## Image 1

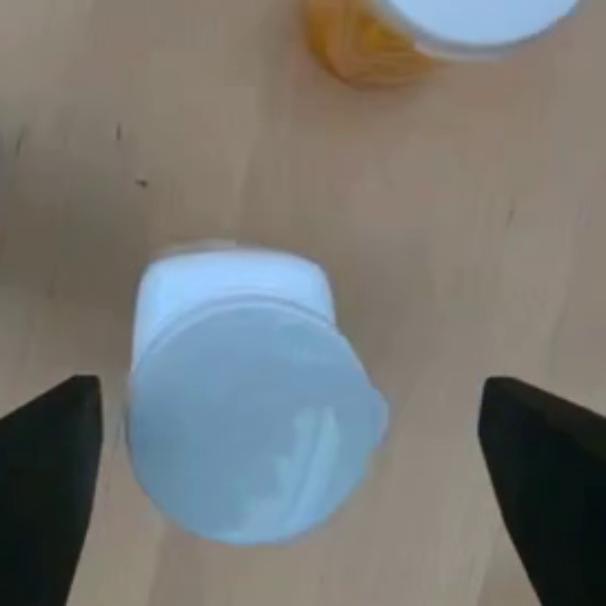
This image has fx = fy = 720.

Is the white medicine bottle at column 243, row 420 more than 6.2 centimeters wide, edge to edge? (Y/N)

N

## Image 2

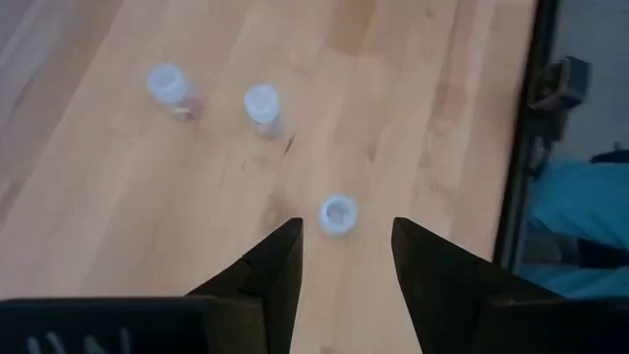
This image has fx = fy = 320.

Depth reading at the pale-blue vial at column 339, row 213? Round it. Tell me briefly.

Its depth is about 28 centimeters.

